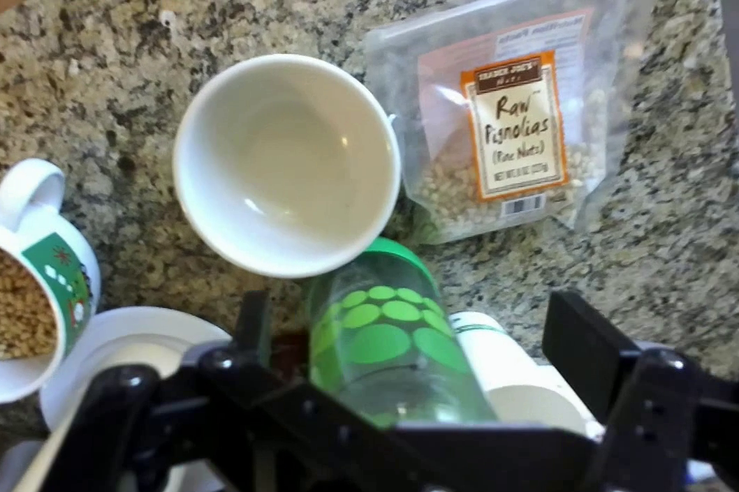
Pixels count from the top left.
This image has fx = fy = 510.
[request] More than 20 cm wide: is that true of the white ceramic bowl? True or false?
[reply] false
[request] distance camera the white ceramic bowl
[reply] 34.9 cm
